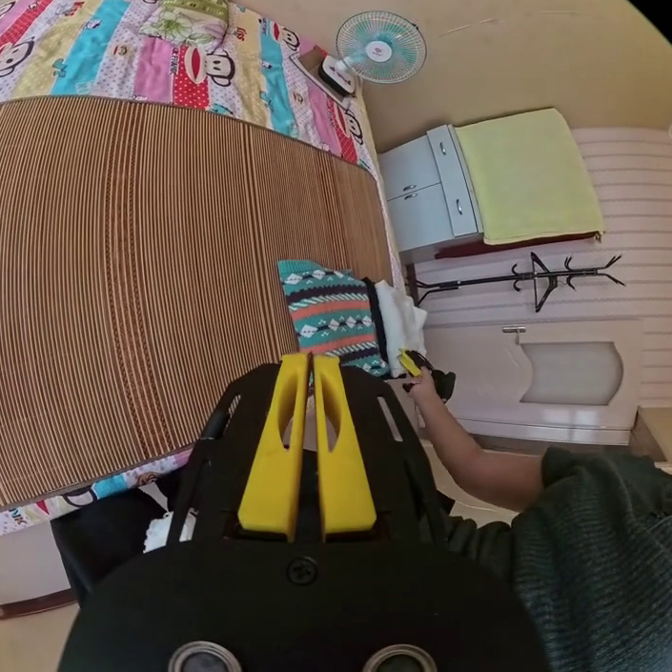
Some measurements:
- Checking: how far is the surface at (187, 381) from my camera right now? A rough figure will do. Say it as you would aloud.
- forty-six centimetres
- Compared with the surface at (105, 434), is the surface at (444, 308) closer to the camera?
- no
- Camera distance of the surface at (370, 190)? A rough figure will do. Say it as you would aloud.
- ninety-nine centimetres
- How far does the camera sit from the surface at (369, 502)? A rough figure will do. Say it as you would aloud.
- six centimetres
